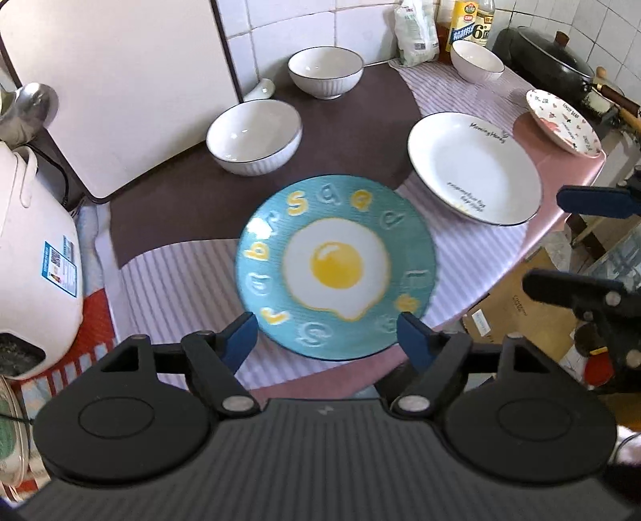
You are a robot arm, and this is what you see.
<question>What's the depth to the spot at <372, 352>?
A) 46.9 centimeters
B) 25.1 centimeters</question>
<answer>B</answer>
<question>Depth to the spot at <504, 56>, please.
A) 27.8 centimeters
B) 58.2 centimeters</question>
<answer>B</answer>
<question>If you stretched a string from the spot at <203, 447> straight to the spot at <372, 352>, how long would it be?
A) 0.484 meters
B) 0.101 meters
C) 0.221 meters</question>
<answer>C</answer>
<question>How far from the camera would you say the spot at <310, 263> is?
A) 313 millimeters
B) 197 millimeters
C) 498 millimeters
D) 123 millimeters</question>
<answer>A</answer>
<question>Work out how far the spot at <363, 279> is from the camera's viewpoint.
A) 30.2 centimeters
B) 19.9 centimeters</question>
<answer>A</answer>
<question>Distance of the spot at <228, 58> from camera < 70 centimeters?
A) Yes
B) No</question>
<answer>A</answer>
